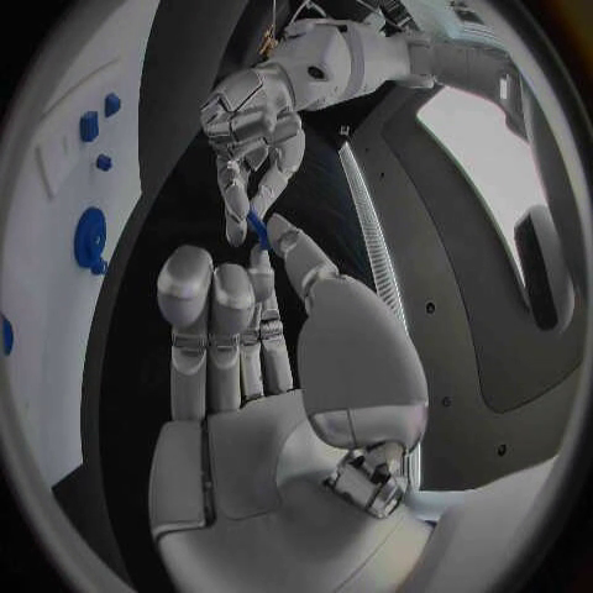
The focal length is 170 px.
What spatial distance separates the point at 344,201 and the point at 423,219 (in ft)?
2.865

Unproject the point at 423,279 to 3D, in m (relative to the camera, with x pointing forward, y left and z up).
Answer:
(1.187, -1.156, 0.109)

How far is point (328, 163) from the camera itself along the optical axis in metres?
1.876

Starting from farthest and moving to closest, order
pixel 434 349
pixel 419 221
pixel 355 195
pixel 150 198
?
1. pixel 355 195
2. pixel 419 221
3. pixel 434 349
4. pixel 150 198

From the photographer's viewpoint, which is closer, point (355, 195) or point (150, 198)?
point (150, 198)

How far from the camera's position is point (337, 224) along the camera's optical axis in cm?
151.4

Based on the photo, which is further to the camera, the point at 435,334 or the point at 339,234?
the point at 339,234

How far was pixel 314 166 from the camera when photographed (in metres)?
1.661

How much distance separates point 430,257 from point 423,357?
69.5 centimetres

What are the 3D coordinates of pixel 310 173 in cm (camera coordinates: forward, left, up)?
(155.6, -20.3, 102.1)

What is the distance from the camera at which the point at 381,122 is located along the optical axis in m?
1.683

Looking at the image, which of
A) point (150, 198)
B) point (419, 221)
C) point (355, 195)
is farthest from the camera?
point (355, 195)

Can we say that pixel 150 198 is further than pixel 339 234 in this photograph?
No

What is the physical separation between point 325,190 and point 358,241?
557mm

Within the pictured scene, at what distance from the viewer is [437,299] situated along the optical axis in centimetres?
105.8

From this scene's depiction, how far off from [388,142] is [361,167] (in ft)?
1.586

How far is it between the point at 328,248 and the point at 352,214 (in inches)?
30.33

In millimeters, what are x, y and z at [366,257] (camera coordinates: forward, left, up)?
(1630, -790, 318)

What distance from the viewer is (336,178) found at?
73.25 inches

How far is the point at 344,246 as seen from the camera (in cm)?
145.7

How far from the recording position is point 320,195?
1511mm

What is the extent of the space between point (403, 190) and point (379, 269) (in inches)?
30.29

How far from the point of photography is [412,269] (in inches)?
50.64
